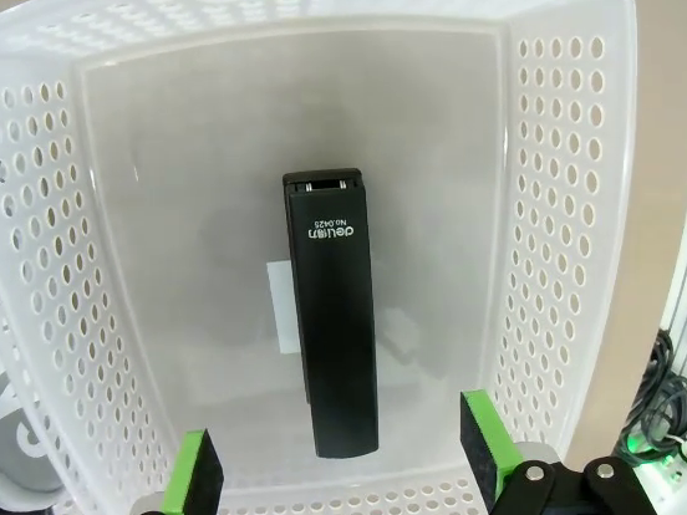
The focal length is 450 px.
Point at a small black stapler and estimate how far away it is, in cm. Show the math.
Pixel: (329, 315)
Opposite edges: (297, 317), (373, 310)
Size in pixels = √((373 - 297)² + (317 - 310)²) = 76 px
Physical size ≈ 3.0 cm
Distance = focal length · physical size / size in pixels = 450 · 3.0 / 76 = 17.8 cm
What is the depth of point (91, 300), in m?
0.184
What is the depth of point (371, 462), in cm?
26.9
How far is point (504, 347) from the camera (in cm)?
21.8
